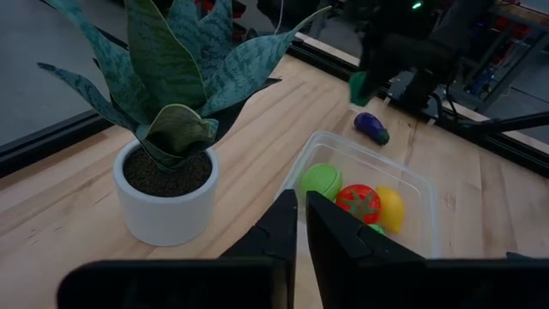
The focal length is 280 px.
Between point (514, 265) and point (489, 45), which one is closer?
point (514, 265)

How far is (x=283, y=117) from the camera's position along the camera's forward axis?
52.0cm

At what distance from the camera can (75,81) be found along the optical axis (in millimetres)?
161

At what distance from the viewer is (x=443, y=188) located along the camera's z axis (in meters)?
0.481

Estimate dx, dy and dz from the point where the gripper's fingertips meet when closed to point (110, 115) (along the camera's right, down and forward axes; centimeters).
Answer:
(-12.0, -4.7, 7.3)

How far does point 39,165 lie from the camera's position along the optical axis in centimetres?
32.0

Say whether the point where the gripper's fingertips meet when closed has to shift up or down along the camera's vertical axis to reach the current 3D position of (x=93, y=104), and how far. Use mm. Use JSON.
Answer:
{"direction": "up", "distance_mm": 52}

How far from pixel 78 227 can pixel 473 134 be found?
745 millimetres

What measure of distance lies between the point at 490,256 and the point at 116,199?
1.640 ft

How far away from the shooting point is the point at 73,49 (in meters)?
2.106

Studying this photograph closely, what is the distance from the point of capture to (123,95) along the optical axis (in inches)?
7.94

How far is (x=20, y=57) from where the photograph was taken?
6.043 feet

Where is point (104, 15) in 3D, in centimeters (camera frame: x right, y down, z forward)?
(-178.2, -147.8, 284.5)

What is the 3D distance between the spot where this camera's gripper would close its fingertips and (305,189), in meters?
0.239

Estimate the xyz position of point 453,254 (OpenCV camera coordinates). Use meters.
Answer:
(0.242, 0.132, 0.376)

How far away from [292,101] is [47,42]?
96.01 inches

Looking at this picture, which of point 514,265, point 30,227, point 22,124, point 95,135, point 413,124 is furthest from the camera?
point 22,124

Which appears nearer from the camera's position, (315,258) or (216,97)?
(315,258)

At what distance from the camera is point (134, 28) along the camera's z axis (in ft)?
0.498

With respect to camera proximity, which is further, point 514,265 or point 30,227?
point 30,227

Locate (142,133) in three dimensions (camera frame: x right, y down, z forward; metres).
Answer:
(-0.088, -0.016, 0.183)

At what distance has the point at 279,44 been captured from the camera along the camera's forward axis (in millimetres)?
198

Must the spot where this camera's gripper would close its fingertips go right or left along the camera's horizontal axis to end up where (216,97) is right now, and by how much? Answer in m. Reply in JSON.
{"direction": "left", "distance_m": 0.056}

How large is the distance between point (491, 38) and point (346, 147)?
12.169 feet

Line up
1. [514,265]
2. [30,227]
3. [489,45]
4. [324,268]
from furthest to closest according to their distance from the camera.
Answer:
[489,45], [30,227], [324,268], [514,265]

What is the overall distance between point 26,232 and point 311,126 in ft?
1.379

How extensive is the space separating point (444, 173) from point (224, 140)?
0.406 metres
